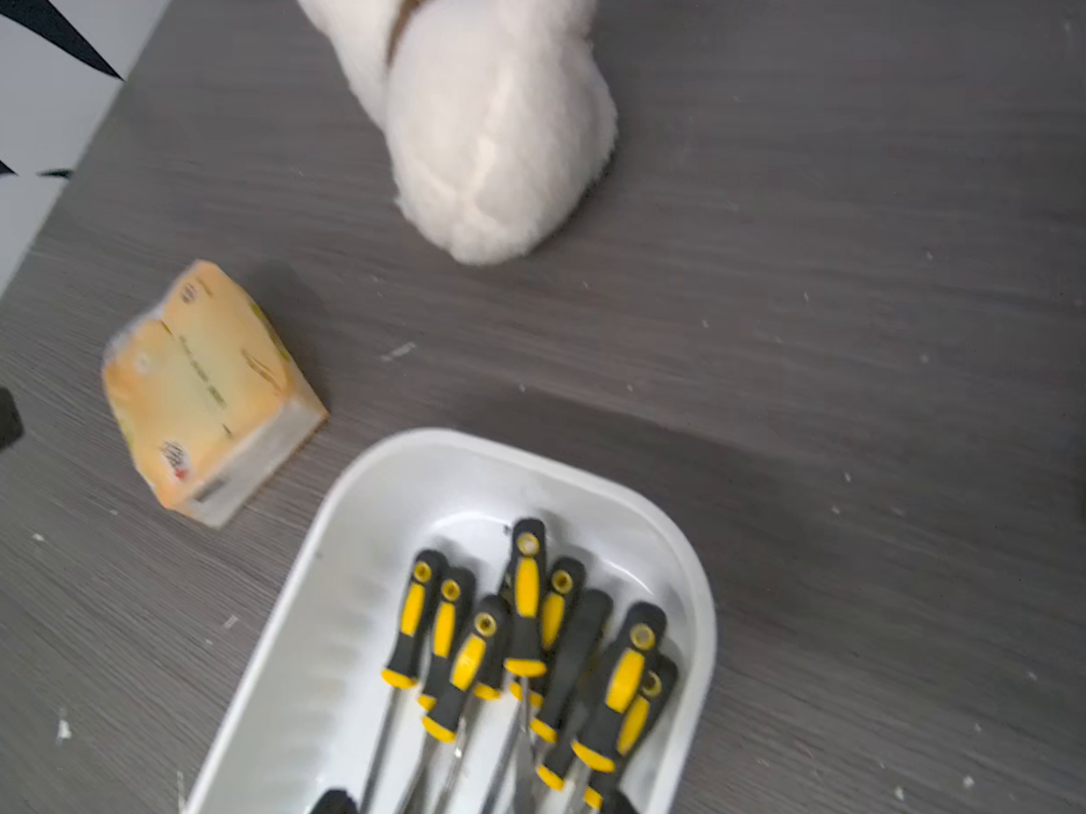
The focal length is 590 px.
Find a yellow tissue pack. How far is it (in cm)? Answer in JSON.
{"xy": [209, 394], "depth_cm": 33.2}
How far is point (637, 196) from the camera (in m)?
0.318
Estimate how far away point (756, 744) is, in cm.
22.7
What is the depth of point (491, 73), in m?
0.244
